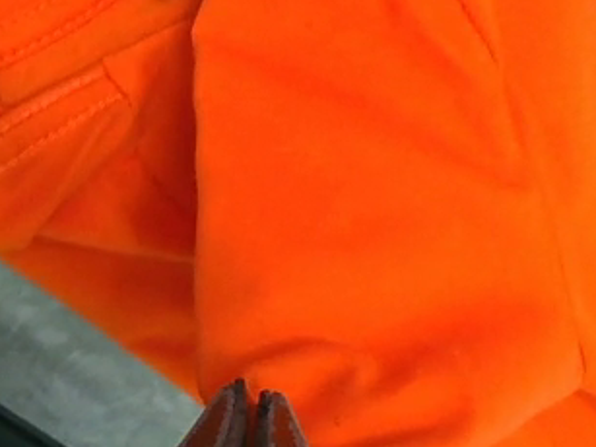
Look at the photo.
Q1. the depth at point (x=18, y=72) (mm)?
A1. 211 mm.

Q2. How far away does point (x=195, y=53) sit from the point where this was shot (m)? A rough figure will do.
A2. 0.22 m.

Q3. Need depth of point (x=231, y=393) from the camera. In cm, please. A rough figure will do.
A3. 14 cm.

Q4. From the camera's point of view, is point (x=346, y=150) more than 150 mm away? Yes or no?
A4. Yes.

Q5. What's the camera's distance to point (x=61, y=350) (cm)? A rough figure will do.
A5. 25 cm.

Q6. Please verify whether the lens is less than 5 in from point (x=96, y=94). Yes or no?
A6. No.

